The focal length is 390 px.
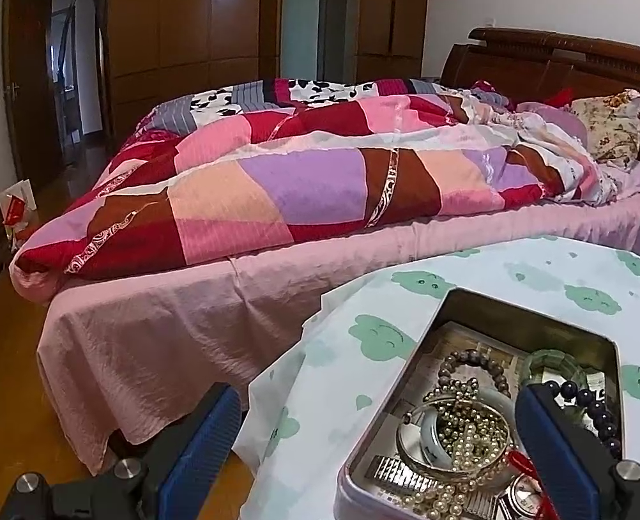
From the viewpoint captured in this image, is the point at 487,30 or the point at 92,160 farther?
the point at 92,160

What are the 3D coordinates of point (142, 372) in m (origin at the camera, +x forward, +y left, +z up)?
(0.689, 0.353, -0.210)

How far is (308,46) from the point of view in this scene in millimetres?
3539

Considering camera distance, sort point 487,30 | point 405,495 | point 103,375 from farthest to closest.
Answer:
1. point 487,30
2. point 103,375
3. point 405,495

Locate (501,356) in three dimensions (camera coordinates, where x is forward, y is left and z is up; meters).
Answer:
(0.290, -0.147, -0.079)

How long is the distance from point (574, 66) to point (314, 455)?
2133mm

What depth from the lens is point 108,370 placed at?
66.3 centimetres

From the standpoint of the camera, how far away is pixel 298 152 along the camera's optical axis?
0.839m

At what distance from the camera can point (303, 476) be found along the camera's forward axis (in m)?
0.207

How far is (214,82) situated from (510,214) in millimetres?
2638

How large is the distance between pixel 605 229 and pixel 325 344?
1063 millimetres

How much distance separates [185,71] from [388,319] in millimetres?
3005

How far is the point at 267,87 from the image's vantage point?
6.092 feet

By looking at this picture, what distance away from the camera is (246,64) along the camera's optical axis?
2812mm

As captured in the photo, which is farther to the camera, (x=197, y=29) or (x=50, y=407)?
(x=197, y=29)

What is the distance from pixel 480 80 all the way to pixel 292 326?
216.2cm

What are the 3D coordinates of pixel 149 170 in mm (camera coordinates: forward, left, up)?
(957, 456, 236)

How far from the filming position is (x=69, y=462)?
0.784 meters

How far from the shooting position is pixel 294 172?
0.785 m

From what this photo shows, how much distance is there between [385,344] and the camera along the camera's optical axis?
30.4 centimetres

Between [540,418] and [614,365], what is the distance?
0.213 meters

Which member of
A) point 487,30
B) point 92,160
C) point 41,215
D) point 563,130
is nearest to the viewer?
point 563,130

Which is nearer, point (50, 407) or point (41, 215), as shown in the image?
point (50, 407)
